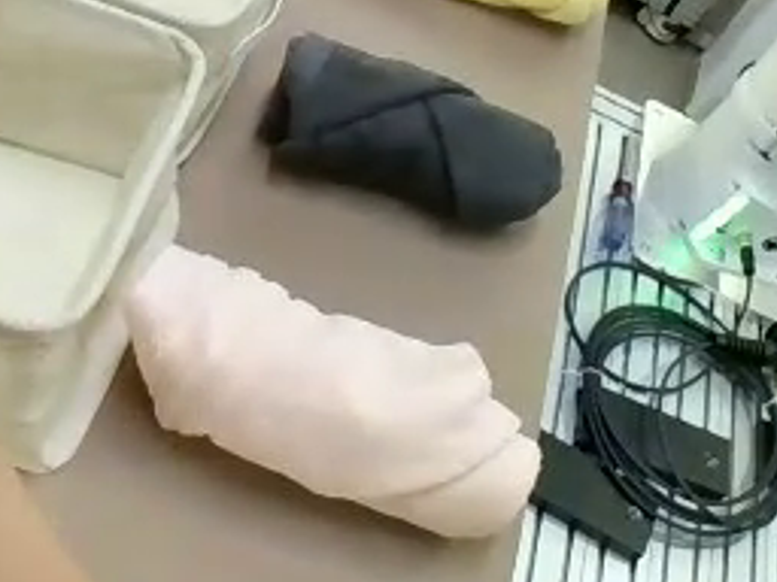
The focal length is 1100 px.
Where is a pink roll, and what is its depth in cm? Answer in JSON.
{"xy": [383, 419], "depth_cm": 56.9}
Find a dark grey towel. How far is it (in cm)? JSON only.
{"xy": [362, 119], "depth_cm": 71.0}
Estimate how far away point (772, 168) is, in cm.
99.9
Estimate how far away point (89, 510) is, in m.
0.57
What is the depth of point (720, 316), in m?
1.06
